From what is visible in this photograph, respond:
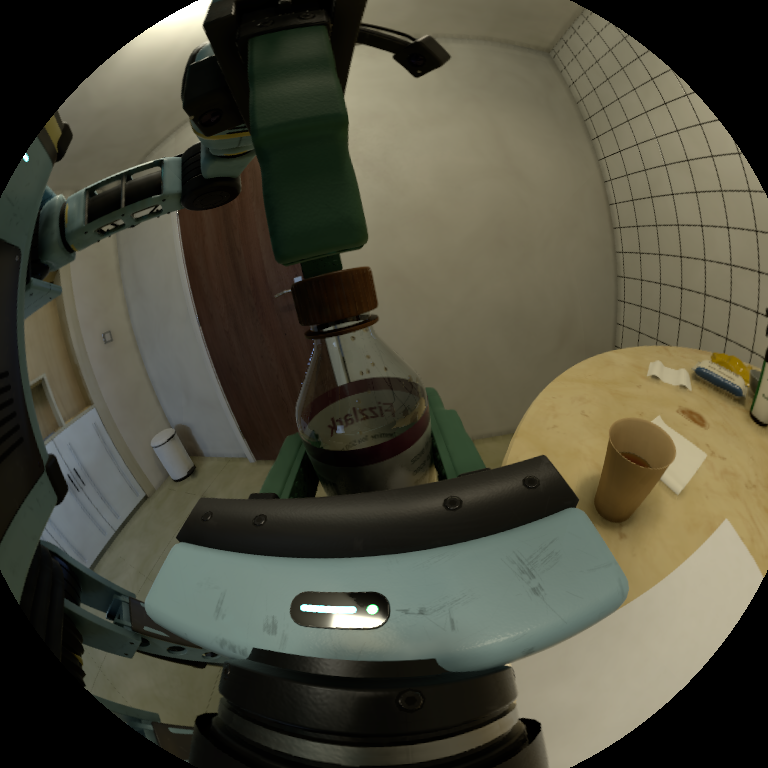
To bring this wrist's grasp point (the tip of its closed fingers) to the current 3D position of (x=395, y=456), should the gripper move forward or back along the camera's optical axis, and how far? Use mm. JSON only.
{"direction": "back", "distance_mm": 63}

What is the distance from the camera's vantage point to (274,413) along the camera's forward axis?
1.449m

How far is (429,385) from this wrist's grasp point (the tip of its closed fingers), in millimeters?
1214

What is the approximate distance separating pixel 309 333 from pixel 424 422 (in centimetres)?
5.5

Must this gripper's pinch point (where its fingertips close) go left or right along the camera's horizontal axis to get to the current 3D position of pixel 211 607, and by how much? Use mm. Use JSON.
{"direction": "left", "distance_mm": 30}

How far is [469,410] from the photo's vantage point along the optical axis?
54.42 inches

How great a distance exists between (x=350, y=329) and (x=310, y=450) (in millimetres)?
48

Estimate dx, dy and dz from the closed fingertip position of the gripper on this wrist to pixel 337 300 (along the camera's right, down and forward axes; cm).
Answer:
(-0.8, -4.4, -7.3)

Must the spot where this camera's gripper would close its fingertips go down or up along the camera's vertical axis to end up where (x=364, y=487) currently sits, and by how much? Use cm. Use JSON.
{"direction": "down", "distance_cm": 2.2}

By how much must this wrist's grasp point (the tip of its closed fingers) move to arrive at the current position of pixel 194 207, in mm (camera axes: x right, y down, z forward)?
(-278, -282, 95)

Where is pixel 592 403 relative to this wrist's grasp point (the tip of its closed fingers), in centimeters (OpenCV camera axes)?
(36.3, 1.7, 18.6)

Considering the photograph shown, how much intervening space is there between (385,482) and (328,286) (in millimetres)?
72

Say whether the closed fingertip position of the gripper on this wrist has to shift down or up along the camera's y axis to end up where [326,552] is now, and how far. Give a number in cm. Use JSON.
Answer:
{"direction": "down", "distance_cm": 2.0}

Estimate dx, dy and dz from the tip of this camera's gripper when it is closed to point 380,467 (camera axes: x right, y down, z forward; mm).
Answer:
(5, 13, -64)

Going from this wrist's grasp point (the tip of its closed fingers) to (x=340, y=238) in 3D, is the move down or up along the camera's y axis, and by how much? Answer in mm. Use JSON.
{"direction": "up", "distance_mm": 46}

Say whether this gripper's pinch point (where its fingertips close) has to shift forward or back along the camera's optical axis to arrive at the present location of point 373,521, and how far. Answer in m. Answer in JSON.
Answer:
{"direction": "back", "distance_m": 0.098}

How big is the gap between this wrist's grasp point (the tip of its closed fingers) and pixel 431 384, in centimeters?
121.2

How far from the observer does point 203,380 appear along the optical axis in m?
1.457

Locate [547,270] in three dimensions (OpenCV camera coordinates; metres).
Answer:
(0.823, -0.571, 1.025)

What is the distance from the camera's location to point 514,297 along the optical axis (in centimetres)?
110.7
